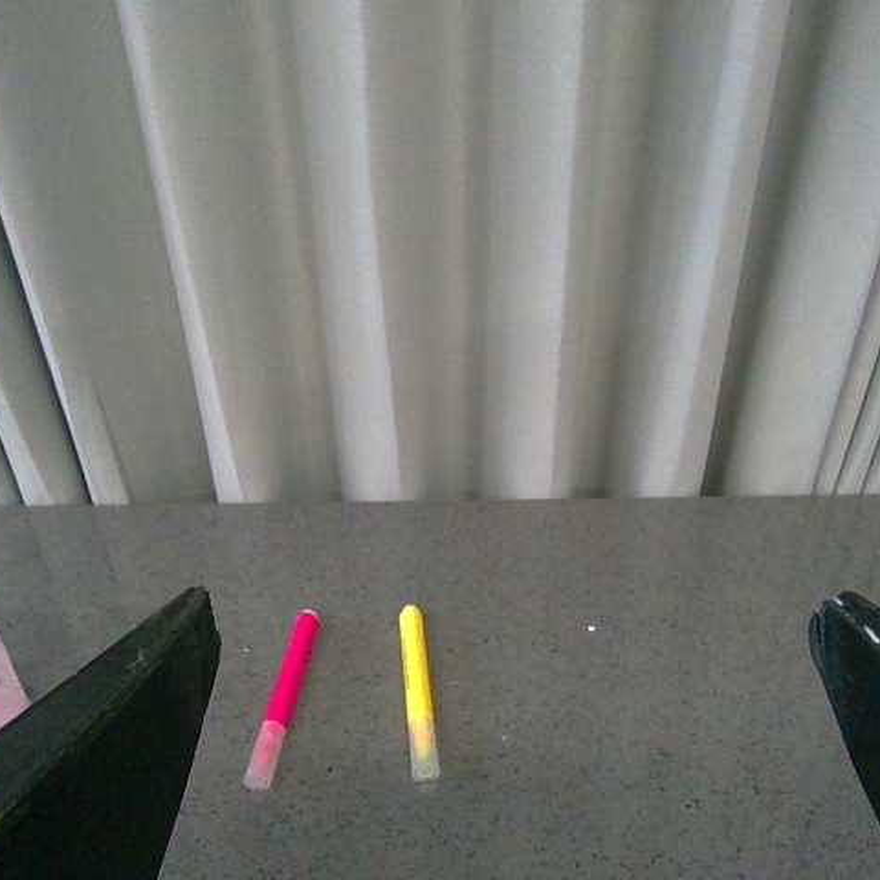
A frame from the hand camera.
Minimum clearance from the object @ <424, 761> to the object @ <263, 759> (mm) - 58 mm
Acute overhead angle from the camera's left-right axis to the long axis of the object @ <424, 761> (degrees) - 84 deg
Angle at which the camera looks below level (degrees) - 27 deg
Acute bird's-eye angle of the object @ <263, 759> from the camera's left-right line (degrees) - 85 deg
